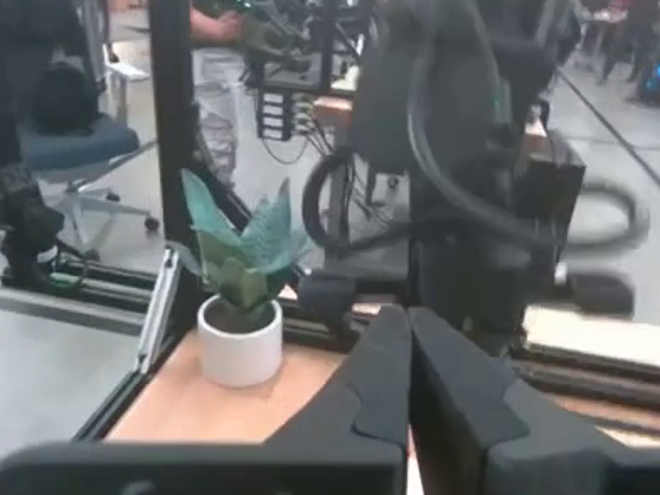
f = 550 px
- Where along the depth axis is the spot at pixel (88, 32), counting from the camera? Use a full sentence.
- The depth at the spot at pixel (88, 32) is 2.73 m.
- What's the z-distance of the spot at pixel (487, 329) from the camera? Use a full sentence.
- From the lens, the spot at pixel (487, 329) is about 0.29 m away.
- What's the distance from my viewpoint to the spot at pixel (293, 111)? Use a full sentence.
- The z-distance from the camera to the spot at pixel (293, 111) is 2.14 m.
